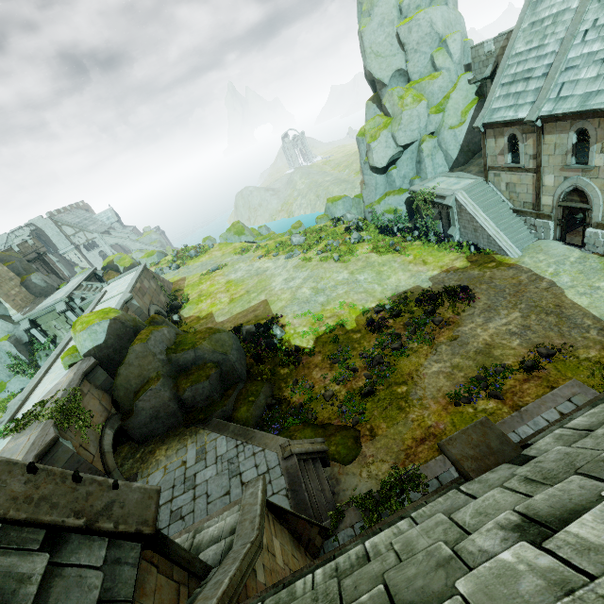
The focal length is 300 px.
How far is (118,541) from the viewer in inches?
174

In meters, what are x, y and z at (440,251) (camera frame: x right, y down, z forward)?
(10.73, -3.92, 23.44)

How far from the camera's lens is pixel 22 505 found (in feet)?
12.9

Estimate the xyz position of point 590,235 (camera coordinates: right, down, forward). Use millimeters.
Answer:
(16036, -3701, 16797)

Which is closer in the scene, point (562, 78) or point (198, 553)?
point (198, 553)

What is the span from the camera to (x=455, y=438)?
4398 millimetres

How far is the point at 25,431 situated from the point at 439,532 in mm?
17691

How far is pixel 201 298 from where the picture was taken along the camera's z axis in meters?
31.3

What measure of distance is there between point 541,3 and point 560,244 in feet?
44.7

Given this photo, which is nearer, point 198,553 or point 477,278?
point 198,553

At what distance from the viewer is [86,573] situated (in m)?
3.91

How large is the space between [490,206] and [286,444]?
20.7m

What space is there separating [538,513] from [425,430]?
11.1 metres

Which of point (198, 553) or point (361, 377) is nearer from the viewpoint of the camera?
point (198, 553)

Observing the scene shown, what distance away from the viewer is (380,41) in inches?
1032

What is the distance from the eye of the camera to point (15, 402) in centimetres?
1595

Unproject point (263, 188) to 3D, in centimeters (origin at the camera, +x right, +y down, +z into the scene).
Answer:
(-1000, -2975, 7900)

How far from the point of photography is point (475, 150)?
25.2 m

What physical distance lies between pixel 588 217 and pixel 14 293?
146ft

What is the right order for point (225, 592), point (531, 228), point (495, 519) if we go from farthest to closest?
point (531, 228) > point (225, 592) > point (495, 519)

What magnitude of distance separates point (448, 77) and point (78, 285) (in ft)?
126

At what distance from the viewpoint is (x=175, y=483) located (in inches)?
557

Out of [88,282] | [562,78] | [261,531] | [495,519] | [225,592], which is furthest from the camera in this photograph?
[88,282]
